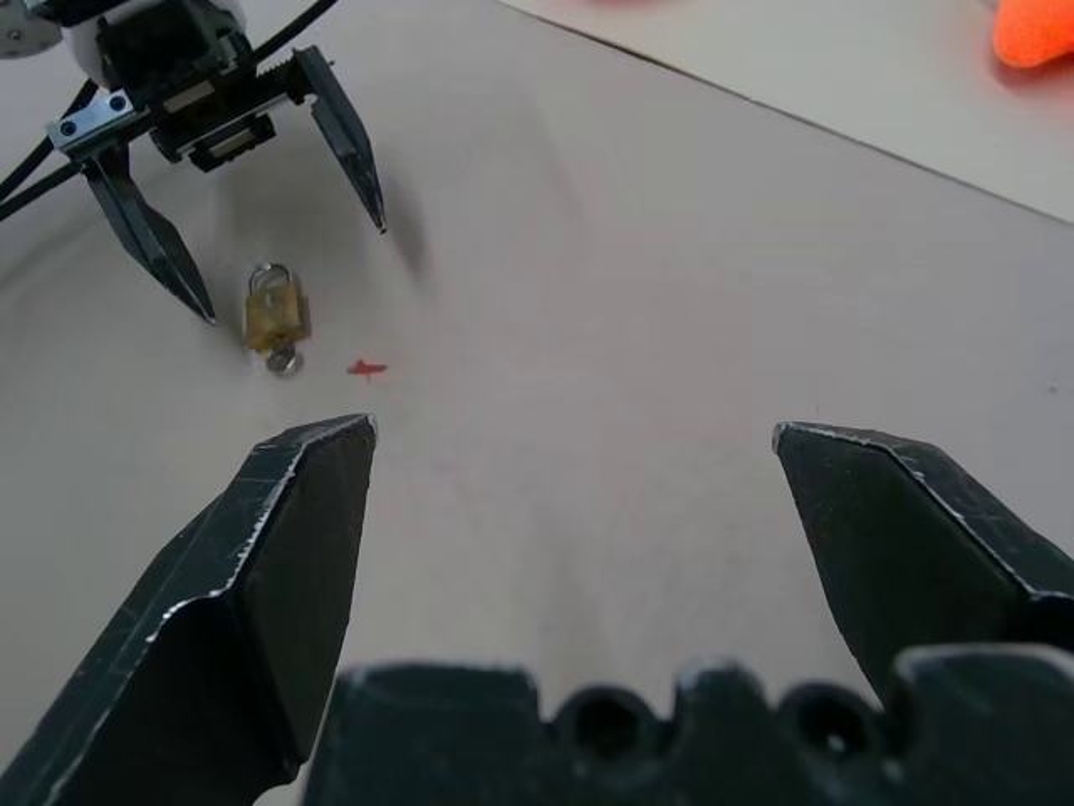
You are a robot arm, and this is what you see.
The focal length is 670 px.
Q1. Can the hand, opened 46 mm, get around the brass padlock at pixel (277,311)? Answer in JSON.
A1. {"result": true}

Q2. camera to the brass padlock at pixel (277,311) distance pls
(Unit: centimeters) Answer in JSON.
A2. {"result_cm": 26}

